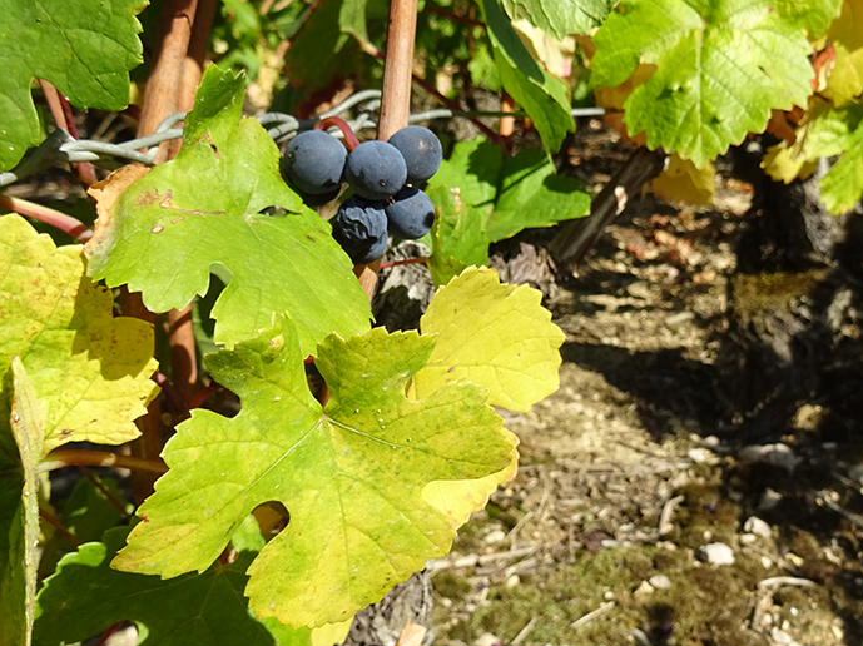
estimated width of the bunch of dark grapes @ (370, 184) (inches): 1.5
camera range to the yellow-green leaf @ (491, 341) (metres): 0.301
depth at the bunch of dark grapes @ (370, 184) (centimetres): 28.0
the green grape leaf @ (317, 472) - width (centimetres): 8.8
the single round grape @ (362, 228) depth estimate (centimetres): 28.7
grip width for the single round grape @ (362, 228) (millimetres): 13
